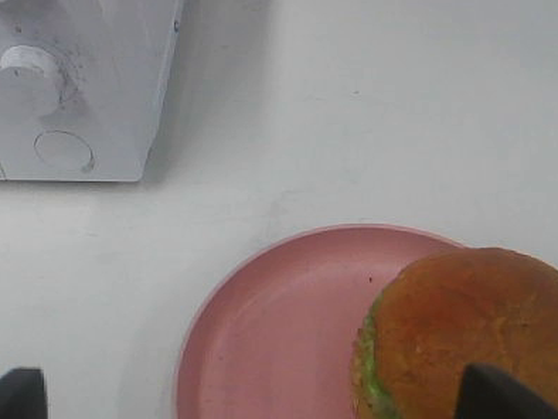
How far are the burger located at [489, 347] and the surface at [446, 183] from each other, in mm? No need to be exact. 211 mm or so.
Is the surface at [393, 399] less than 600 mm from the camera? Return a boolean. true
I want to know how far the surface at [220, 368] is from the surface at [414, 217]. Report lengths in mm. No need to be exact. Best guess: 165 mm.
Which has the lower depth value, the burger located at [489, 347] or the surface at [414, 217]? Going with the burger located at [489, 347].
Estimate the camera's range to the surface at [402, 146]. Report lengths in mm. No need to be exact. Close to 506 mm.
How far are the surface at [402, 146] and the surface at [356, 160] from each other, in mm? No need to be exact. 36 mm
